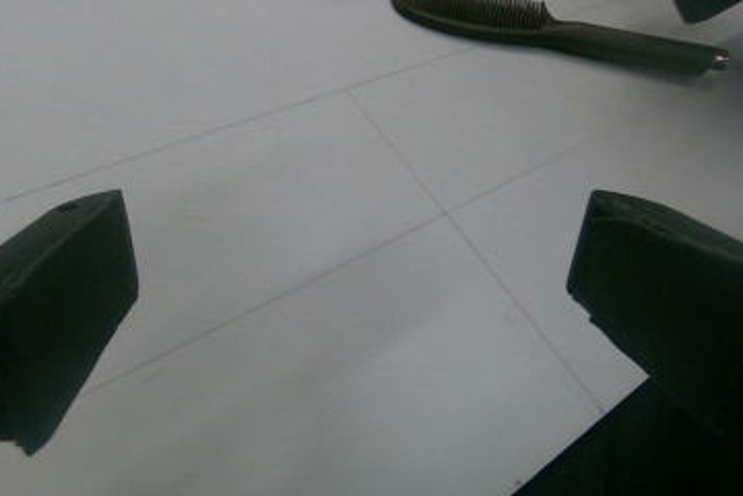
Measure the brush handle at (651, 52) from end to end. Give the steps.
Actual size ≈ 12.3 cm
Edge pixels: (545, 33), (723, 66)
Size in pixels = √((723 - 545)² + (66 - 33)²) = 181 px
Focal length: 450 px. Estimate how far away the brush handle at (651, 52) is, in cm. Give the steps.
Distance = focal length · actual size / size in pixels = 450 · 12.3 / 181 = 30.6 cm
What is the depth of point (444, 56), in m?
0.278
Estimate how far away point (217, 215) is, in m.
0.201
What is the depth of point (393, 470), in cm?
16.1
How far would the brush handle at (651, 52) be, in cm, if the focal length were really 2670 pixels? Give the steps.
Distance = focal length · actual size / size in pixels = 2670 · 12.3 / 181 = 181.4 cm
